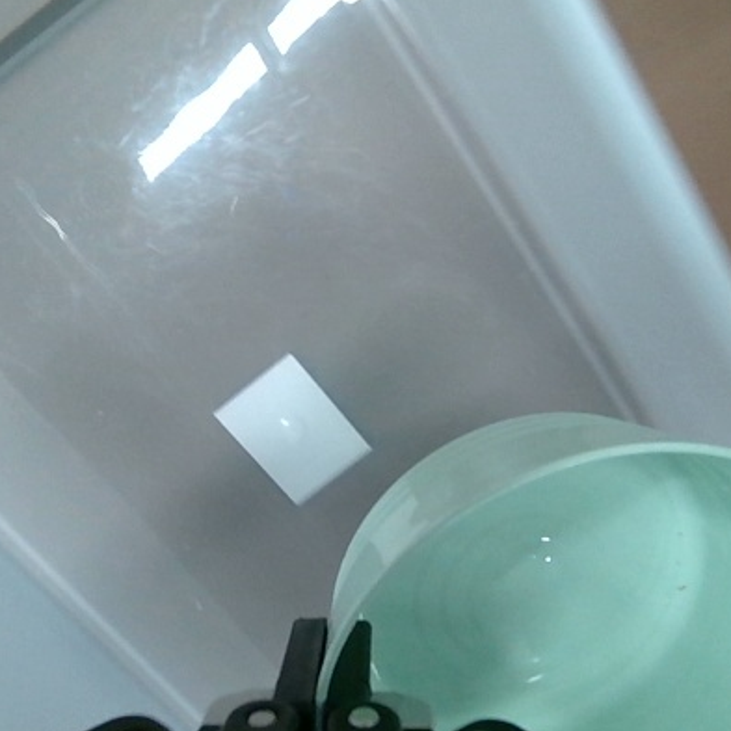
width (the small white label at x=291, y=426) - 4.7 centimetres
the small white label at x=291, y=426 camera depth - 25.8 centimetres
